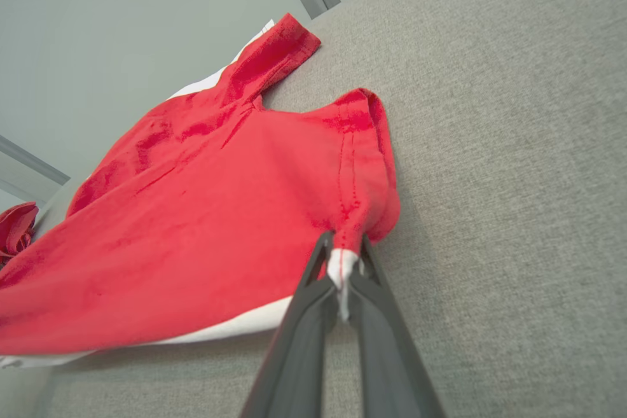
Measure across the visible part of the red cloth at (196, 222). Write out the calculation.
Real size ~ 27.4 cm
Edge pixels: (9, 354), (376, 96)
Size in the image = sqrt((376 - 9)**2 + (354 - 96)**2) = 449 px
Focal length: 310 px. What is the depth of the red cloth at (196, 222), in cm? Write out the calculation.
Depth = focal length * real size / size in the image = 310 * 27.4 / 449 = 18.9 cm
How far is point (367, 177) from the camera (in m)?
0.14
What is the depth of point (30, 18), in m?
0.60
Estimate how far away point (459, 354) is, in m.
0.11
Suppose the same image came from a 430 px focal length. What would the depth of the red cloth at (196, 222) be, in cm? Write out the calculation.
Depth = focal length * real size / size in the image = 430 * 27.4 / 449 = 26.2 cm
